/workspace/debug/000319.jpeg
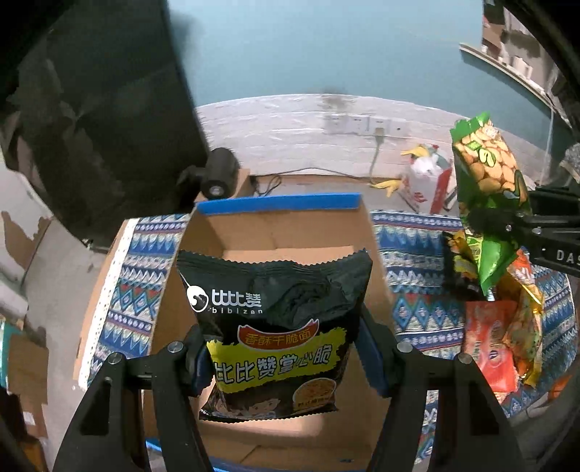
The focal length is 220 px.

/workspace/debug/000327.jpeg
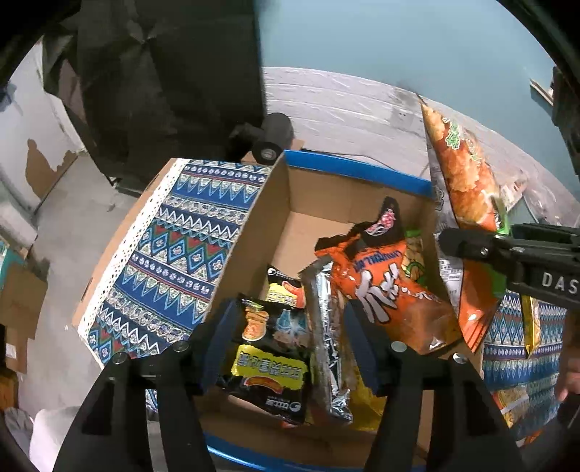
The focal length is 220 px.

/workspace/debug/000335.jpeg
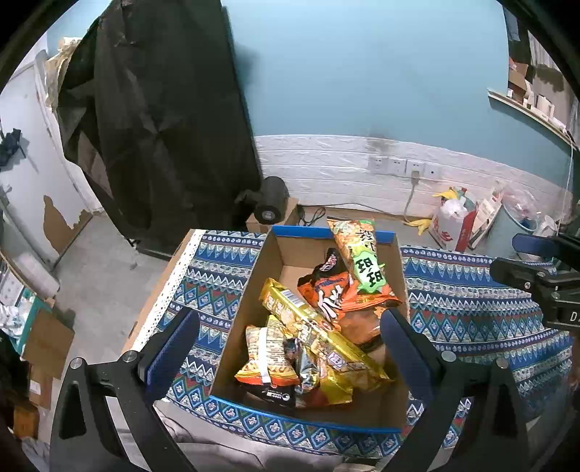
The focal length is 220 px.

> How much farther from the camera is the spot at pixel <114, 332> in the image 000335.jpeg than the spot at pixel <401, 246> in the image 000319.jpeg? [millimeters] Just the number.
466
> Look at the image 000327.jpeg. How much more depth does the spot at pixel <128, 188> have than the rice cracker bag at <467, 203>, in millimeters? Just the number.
776
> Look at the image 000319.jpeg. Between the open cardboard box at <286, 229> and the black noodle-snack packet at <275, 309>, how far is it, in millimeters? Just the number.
248
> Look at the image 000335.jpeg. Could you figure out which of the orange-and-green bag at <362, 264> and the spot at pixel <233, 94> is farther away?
spot at pixel <233, 94>
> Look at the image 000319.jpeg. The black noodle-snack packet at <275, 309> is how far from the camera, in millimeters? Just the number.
76
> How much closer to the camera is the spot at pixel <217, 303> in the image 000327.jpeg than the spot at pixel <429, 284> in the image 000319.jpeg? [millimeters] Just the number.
130
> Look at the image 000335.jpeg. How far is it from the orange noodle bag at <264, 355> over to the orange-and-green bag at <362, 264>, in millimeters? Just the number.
174
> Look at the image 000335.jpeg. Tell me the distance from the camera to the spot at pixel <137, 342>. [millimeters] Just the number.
358
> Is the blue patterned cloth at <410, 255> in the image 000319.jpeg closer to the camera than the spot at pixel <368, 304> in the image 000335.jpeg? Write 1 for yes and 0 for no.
0
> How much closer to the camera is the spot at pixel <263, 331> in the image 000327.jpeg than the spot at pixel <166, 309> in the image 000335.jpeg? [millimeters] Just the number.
241
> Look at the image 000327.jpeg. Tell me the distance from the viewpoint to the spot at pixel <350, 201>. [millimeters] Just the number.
288
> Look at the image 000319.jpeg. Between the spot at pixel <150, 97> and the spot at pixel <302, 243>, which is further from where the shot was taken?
spot at pixel <150, 97>
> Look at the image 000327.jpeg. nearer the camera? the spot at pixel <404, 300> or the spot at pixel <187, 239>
spot at pixel <404, 300>
